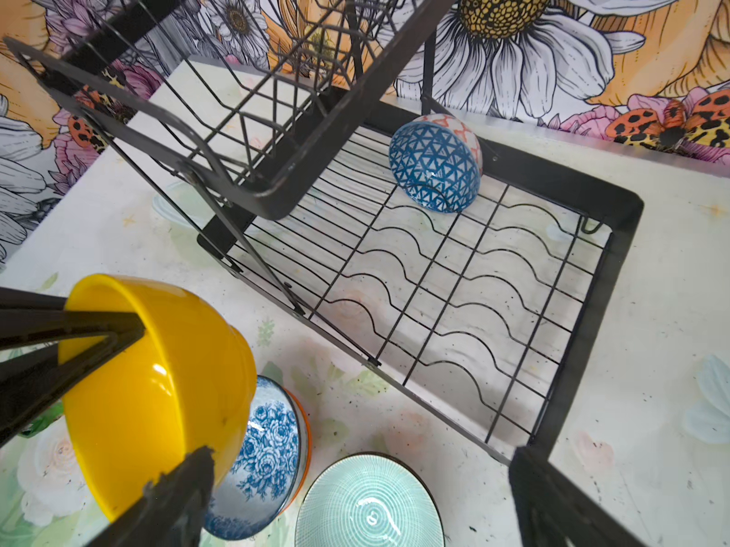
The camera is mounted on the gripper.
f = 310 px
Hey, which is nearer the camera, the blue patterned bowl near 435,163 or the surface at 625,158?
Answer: the blue patterned bowl near 435,163
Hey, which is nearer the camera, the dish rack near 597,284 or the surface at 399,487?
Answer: the surface at 399,487
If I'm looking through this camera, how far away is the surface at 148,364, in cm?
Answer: about 17.8 centimetres
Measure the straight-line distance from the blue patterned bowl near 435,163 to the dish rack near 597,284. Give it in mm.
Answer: about 207 millimetres
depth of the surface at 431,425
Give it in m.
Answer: about 0.313 metres
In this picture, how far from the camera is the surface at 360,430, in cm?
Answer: about 31.8 centimetres
